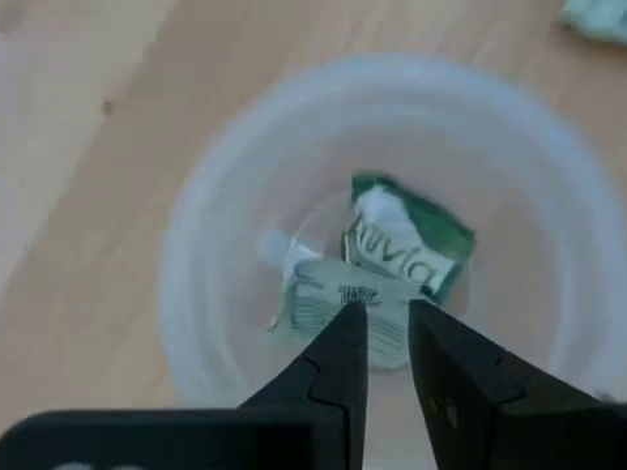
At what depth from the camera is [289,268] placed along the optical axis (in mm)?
147

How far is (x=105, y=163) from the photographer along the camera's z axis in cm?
15.6

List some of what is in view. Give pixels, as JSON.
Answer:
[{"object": "clear cup", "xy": [205, 196]}]

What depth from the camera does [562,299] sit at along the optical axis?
0.462 ft

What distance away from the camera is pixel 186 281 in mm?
151

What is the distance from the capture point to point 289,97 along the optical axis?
153 millimetres

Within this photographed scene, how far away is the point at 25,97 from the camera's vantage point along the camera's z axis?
160mm

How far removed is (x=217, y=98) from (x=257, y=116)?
16 millimetres

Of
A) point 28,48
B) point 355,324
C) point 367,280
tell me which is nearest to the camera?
point 355,324

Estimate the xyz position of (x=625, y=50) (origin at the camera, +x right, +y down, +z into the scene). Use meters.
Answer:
(0.114, -0.068, 0.146)

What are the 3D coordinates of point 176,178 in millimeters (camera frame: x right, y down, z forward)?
(-48, -20, 154)

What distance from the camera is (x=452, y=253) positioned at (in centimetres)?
13.7

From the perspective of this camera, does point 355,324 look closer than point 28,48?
Yes

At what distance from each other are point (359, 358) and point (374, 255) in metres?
0.067

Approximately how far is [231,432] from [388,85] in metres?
0.140

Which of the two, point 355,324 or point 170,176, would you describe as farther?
point 170,176

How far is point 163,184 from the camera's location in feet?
0.506

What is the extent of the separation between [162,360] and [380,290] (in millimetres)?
79
